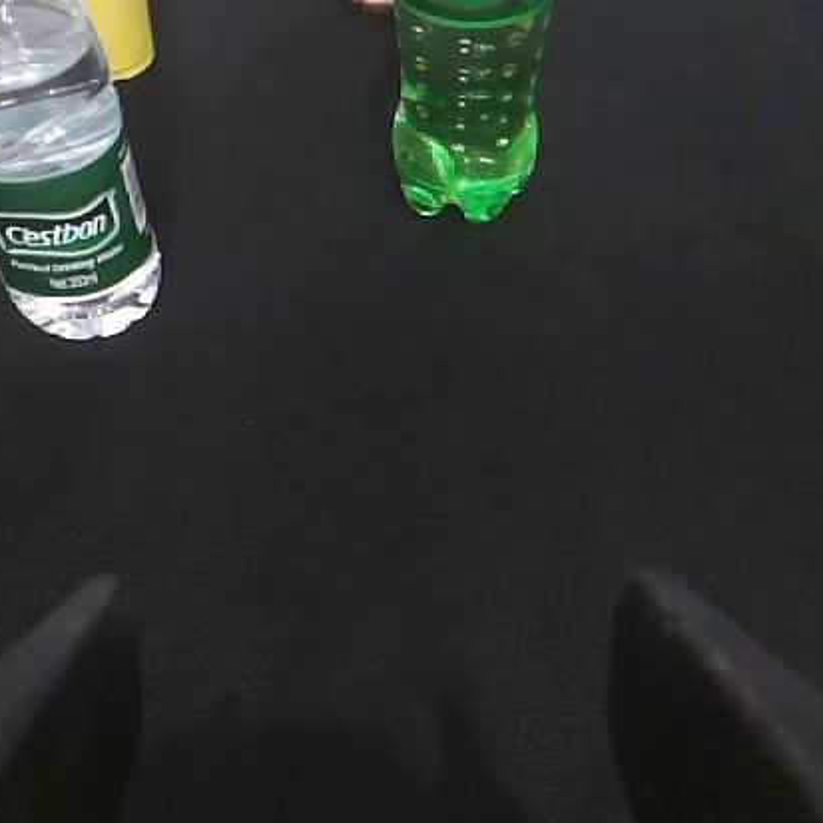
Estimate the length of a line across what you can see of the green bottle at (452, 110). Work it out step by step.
Real span ≈ 5.5 cm
Opposite edges: (397, 109), (539, 112)
Span in the image = √((539 - 397)² + (112 - 109)²) = 142 px
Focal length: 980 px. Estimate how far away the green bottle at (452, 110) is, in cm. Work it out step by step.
Distance from the camera = focal length × real span / span in the image = 980 × 5.5 / 142 = 38.0 cm
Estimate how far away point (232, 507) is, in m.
0.31
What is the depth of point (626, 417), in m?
0.33
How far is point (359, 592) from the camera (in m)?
0.29
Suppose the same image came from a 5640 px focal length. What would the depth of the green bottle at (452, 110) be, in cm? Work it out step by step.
Distance from the camera = focal length × real span / span in the image = 5640 × 5.5 / 142 = 218.5 cm
